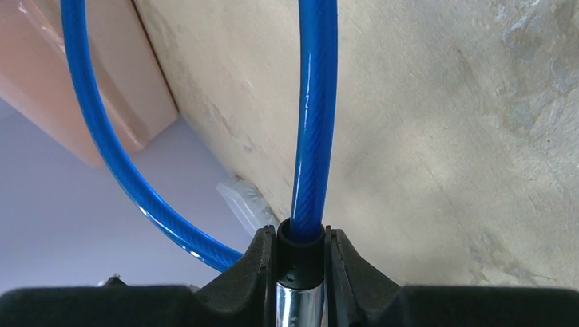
### Is the point at (x=73, y=177) at a shallower depth than the point at (x=319, y=92)?
Nope.

### In this picture, how far from the camera is the point at (x=546, y=57), in centimetres? Tell me briefly.
The camera is 10.7 centimeters from the point at (x=546, y=57).

### What depth does the camera see the point at (x=354, y=51) at, in centimetres? Tell me briefly.
18.2 centimeters.

### Along the camera's viewing axis, how much farther is the point at (x=147, y=1) than the point at (x=282, y=25), in centimetres? Tell me briefly.
That's about 22.5 centimeters.

### Please report the distance between the lens and the point at (x=136, y=23). Use centimetres. Tell me briefly.
I'd estimate 52.7 centimeters.

